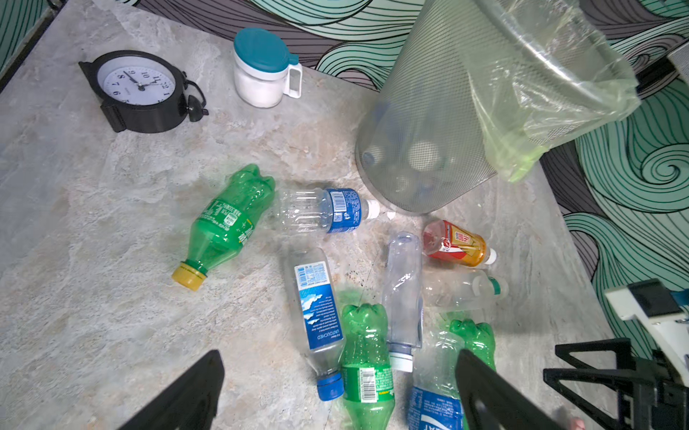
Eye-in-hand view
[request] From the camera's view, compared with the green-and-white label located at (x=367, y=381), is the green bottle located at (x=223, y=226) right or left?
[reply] left
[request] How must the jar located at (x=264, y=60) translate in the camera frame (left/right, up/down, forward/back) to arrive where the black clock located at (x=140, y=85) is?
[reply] 0.158 metres left, 0.056 metres down, 0.039 metres back
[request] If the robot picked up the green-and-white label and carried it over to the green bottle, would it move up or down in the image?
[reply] up
